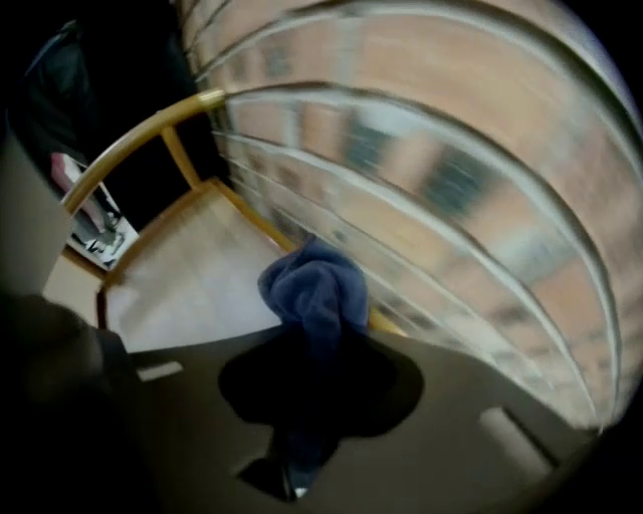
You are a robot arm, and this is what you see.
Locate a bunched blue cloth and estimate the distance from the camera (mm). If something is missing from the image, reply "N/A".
x=316, y=290, 103 mm
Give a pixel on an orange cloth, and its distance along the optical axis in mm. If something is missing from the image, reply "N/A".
N/A
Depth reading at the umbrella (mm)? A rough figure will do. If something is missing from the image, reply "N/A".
N/A
